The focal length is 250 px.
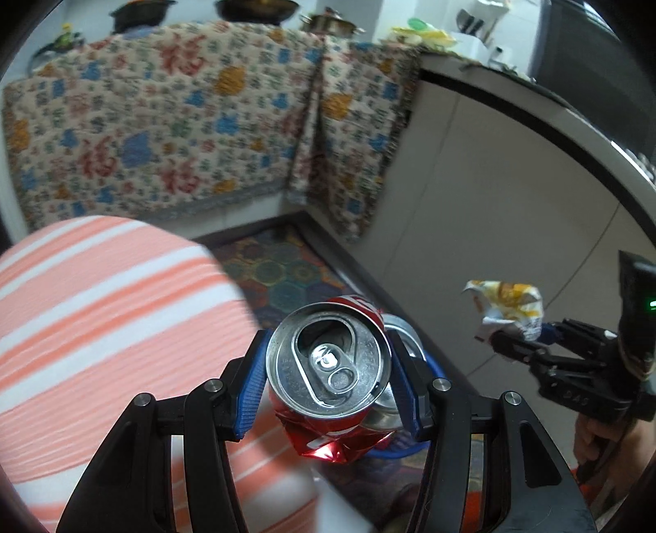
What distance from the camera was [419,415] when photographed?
0.062m

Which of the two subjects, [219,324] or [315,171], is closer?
[219,324]

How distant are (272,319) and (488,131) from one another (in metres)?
0.746

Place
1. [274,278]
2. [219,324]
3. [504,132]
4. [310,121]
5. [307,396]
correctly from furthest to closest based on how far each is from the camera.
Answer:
1. [274,278]
2. [310,121]
3. [504,132]
4. [219,324]
5. [307,396]

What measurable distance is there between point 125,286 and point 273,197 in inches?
28.88

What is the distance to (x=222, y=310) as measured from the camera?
0.230m

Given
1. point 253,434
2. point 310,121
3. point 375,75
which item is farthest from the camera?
point 310,121

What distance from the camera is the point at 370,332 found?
0.333ft

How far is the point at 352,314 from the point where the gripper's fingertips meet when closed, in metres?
0.031

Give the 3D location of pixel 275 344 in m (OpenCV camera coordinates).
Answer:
(-0.021, 0.030, 0.099)

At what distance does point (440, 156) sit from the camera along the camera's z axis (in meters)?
0.494

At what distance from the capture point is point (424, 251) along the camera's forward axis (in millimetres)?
621

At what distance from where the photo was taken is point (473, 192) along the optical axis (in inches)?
18.08

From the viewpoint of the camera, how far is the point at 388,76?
47.2 cm

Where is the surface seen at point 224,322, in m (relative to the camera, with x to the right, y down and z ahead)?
(-0.096, 0.049, 0.220)

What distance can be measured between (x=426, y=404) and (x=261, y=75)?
0.751m

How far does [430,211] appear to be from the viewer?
0.569 meters

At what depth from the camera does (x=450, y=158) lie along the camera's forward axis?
1.558ft

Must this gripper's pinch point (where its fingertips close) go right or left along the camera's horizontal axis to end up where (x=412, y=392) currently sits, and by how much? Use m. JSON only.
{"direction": "right", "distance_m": 0.028}

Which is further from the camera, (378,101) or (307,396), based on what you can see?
(378,101)

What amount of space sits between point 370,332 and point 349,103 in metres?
0.682

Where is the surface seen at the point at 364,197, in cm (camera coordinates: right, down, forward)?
(10.9, -20.5, 68.9)

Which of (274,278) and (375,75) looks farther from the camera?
(274,278)

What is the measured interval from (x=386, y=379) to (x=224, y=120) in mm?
714

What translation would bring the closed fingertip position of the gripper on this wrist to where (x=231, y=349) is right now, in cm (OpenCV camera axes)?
(-8.2, 3.5, 7.2)

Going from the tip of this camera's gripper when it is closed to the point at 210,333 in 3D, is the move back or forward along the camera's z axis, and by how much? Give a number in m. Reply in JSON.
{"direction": "forward", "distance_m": 0.078}

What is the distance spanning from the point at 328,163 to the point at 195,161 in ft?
1.287
